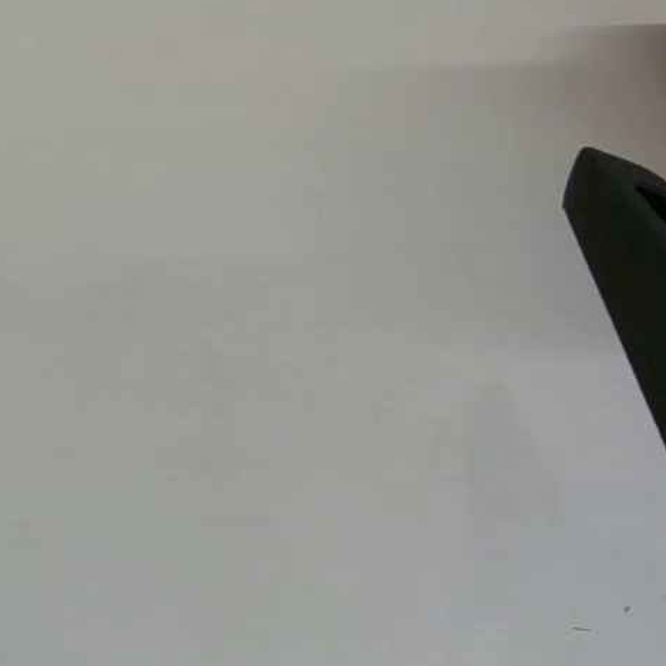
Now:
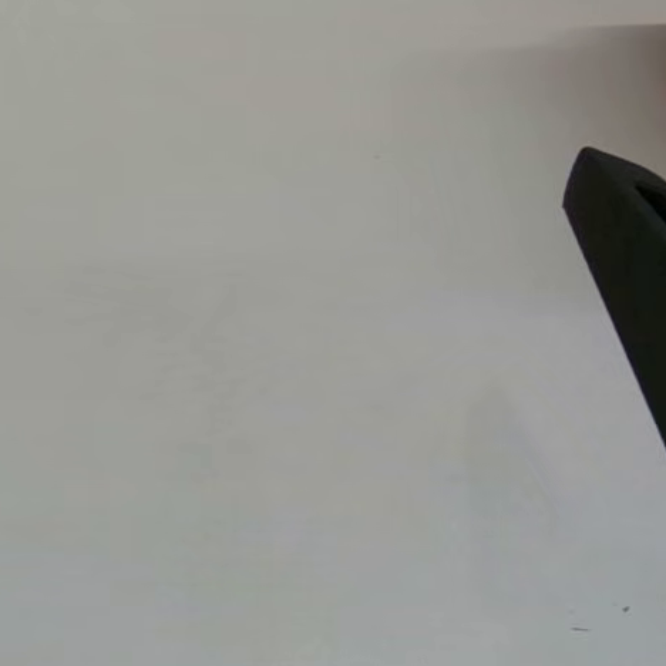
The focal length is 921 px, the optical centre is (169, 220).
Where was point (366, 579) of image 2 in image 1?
[366, 582]
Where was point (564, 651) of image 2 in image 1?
[564, 654]
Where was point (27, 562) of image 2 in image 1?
[26, 564]
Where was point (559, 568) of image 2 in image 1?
[560, 571]
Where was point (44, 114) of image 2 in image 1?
[44, 114]
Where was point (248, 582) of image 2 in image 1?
[247, 585]
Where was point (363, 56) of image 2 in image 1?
[364, 56]
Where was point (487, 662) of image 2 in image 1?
[487, 665]
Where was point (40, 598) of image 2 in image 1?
[39, 600]
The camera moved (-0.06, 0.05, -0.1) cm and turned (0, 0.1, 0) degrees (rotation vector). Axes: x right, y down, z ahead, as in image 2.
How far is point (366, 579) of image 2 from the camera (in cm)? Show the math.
Match in image 1: (366, 582)
Lens distortion: small
With the camera's turn undone = (366, 582) rotated by (0, -0.1, 0) degrees = (364, 582)
Shift in y = 582 - 579 = 3 px, too small to triangulate
Estimated depth ~ 29.4 cm
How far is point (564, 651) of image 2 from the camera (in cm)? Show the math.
Match in image 1: (564, 654)
Lens distortion: small
With the camera's turn undone = (564, 654) rotated by (0, -0.1, 0) degrees = (562, 654)
Shift in y = 654 - 651 = 3 px, too small to triangulate
Estimated depth ~ 27.4 cm
